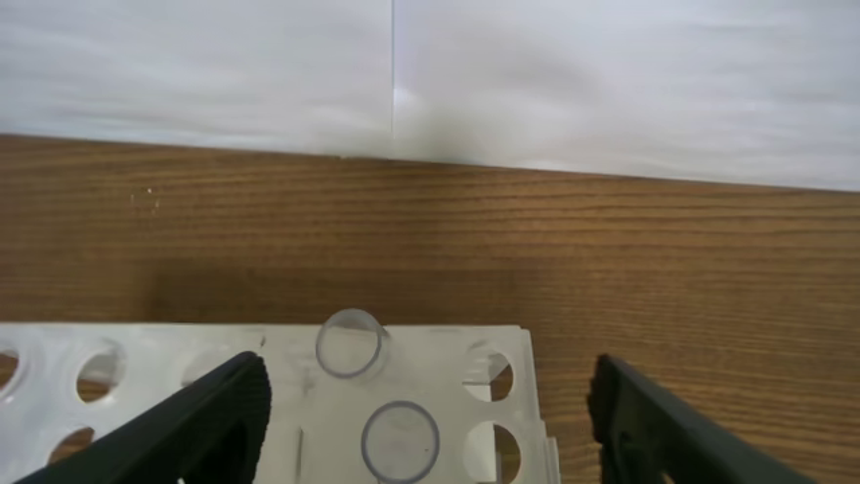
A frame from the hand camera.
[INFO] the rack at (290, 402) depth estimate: 13.4 cm.
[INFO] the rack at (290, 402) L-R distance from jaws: 4.4 cm to the left.
